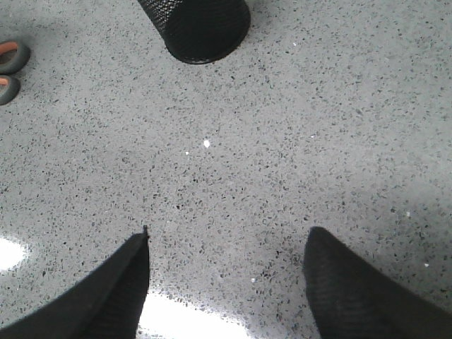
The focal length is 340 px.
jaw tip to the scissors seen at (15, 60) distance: 14 in
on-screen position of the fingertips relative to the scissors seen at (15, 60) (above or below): below
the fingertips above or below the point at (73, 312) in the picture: above
